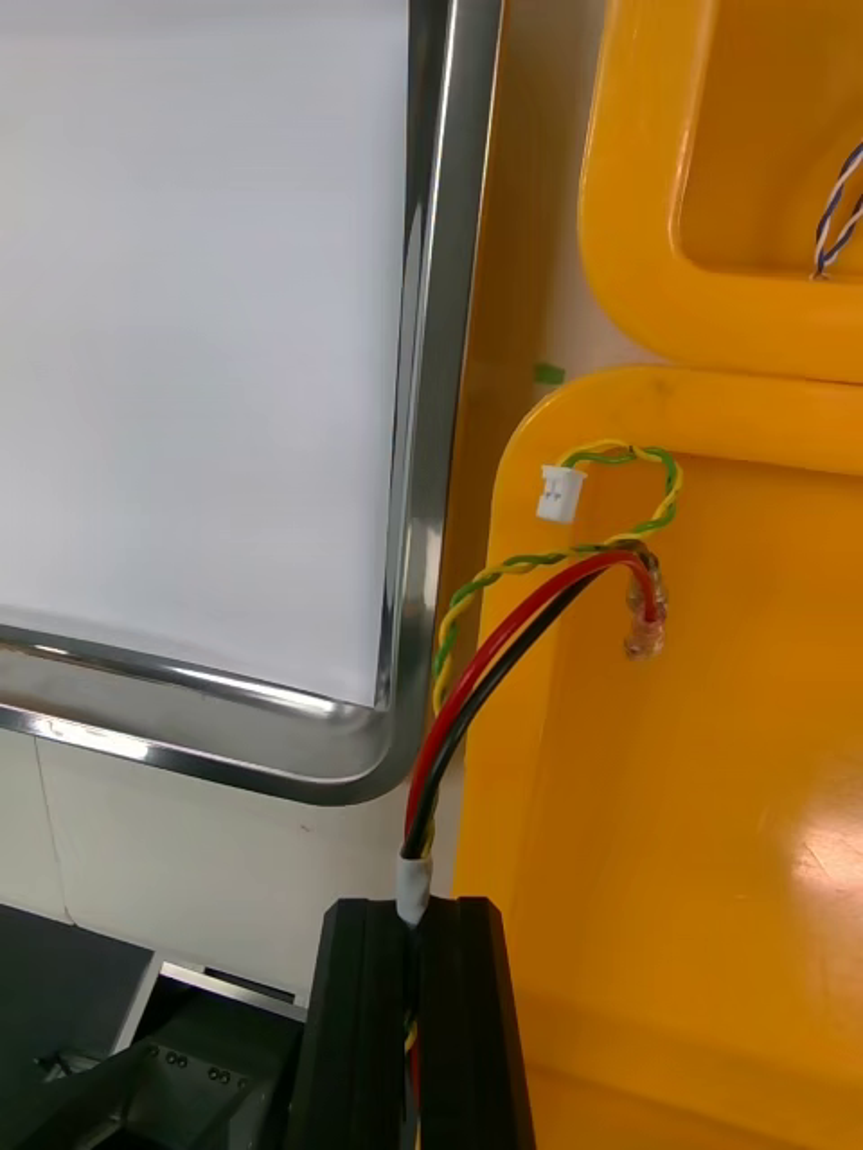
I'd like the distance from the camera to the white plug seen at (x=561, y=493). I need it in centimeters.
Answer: It's 13.3 centimeters away.
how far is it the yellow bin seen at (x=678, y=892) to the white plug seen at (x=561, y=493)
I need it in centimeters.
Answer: My estimate is 17.8 centimeters.
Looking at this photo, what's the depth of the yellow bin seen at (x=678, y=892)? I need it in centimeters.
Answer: It's roughly 24.3 centimeters from the lens.
